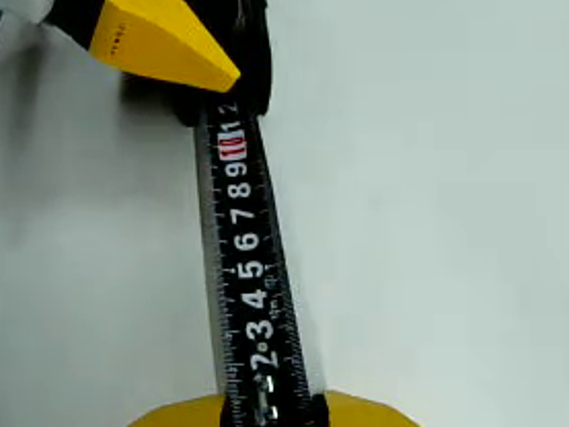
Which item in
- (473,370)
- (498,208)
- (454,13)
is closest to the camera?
(473,370)

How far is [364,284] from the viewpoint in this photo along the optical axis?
145 millimetres

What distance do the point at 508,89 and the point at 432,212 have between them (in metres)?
0.079

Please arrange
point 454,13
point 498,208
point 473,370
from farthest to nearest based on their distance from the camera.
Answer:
1. point 454,13
2. point 498,208
3. point 473,370

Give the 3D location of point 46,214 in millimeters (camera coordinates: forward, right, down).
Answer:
(159, -97, 2)

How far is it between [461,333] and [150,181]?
0.418 ft

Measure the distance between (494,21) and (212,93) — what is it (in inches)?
6.09

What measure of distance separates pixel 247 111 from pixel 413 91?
0.241 ft

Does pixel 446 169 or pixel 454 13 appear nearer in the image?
pixel 446 169

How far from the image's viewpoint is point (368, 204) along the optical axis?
0.157 m

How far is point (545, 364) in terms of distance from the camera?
0.129 m

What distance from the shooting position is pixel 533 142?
0.166 meters

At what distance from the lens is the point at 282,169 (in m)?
0.164

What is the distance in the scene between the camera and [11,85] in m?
0.192

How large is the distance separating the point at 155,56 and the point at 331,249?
8.9 cm

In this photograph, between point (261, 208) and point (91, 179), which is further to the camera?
point (91, 179)

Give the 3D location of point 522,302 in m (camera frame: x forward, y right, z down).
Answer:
(0.139, 0.086, 0.034)

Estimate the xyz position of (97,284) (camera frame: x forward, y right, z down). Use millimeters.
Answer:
(147, -68, 27)

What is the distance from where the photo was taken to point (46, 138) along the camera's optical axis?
0.175 m

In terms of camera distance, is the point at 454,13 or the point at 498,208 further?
the point at 454,13

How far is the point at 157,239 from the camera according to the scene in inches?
6.07

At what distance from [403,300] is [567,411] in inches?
3.07

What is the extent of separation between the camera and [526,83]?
179 millimetres
